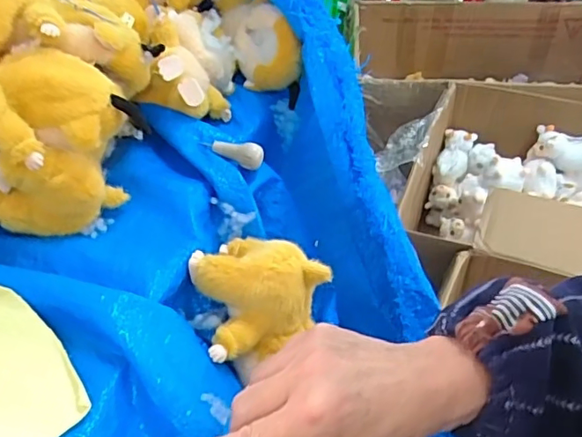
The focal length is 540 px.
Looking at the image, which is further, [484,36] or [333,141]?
[484,36]

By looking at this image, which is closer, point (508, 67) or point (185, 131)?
point (185, 131)

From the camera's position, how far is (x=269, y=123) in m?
0.576

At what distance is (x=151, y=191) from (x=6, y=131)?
122 millimetres

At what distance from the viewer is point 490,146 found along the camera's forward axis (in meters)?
1.131

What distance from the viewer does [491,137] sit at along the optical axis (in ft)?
3.726

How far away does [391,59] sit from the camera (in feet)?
5.029

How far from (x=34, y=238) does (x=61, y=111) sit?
0.102 metres

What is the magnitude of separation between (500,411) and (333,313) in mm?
247

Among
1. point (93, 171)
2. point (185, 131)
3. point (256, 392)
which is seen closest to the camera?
point (256, 392)

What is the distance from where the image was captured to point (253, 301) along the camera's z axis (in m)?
0.387

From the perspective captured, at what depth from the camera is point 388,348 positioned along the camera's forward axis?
0.302m

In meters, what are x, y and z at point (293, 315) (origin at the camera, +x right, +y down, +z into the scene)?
(0.002, 0.072, 0.399)

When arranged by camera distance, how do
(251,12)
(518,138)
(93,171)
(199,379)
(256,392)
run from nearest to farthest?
1. (256,392)
2. (199,379)
3. (93,171)
4. (251,12)
5. (518,138)

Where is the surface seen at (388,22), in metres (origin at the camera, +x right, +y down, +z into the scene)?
(0.264, -0.529, 1.451)

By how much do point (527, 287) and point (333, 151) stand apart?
9.35 inches

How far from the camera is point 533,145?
1.081 meters

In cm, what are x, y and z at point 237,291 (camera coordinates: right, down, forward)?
(-3.8, 5.2, 38.6)

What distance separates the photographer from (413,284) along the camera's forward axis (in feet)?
1.579

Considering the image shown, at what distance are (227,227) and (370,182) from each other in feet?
0.449

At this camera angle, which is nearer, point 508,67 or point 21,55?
point 21,55

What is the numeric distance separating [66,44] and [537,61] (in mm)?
1471

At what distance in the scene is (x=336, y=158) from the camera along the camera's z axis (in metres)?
0.504
